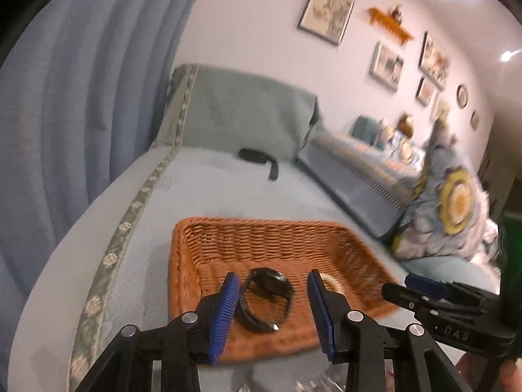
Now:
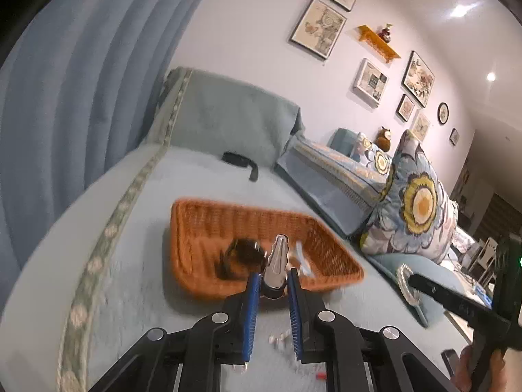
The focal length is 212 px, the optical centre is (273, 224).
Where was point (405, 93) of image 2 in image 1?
[423, 76]
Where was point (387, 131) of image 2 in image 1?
[408, 118]
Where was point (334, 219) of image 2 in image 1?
[364, 219]
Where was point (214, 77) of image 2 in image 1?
[222, 71]
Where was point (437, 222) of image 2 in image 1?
[472, 219]
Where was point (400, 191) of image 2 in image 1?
[436, 188]
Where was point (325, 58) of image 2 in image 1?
[337, 44]
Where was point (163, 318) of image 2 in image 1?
hidden
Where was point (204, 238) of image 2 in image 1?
[217, 263]
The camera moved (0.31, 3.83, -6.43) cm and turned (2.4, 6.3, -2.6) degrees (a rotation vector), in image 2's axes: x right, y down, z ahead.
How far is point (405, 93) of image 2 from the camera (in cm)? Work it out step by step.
In image 1: (423, 76)
Lens distortion: too large to triangulate
Estimated depth ≈ 138.6 cm
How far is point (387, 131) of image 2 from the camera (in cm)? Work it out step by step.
In image 1: (408, 118)
Lens distortion: too large to triangulate
Estimated depth ≈ 150.7 cm
